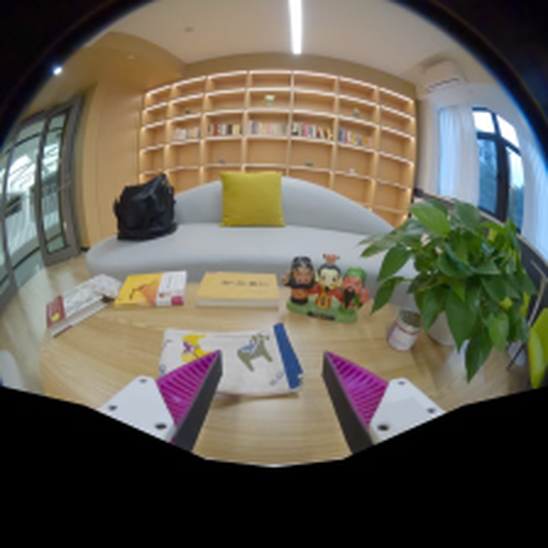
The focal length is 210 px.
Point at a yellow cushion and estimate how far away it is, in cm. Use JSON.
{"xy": [248, 199], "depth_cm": 128.5}
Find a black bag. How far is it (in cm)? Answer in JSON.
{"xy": [143, 211], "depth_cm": 94.1}
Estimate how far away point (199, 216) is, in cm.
135.5
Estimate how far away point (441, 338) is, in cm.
38.5
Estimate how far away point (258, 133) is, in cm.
234.1
